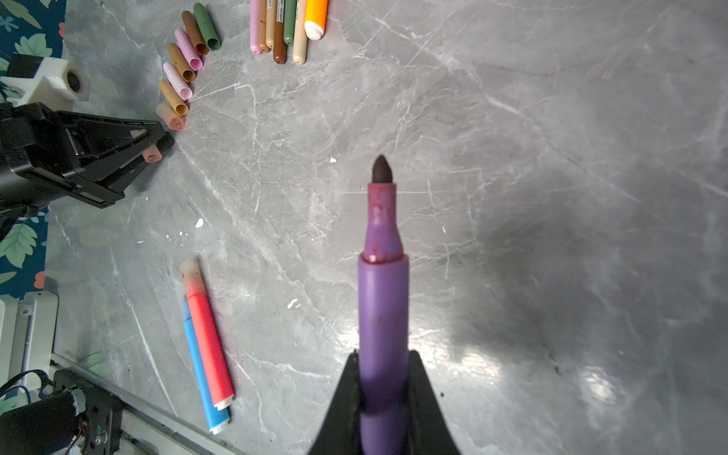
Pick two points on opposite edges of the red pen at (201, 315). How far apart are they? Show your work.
Actual span ≈ 14.0 cm
Opposite edges: (188, 261), (225, 407)
Apparent span = √((225 - 188)² + (407 - 261)²) = 151 px
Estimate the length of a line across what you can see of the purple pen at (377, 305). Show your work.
Actual span ≈ 1.3 cm
Opposite edges: (358, 305), (408, 305)
Apparent span = 408 - 358 = 50 px
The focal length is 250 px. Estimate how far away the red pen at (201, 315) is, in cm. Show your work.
Depth = focal length × actual span / apparent span = 250 × 14.0 / 151 = 23.2 cm
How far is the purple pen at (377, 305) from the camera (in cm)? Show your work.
Depth = focal length × actual span / apparent span = 250 × 1.3 / 50 = 6.5 cm
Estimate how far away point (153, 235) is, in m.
0.310
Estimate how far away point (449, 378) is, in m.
0.152
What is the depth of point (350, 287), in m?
0.185
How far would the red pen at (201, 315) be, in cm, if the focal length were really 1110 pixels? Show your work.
Depth = focal length × actual span / apparent span = 1110 × 14.0 / 151 = 102.9 cm
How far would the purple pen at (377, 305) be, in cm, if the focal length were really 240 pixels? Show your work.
Depth = focal length × actual span / apparent span = 240 × 1.3 / 50 = 6.2 cm
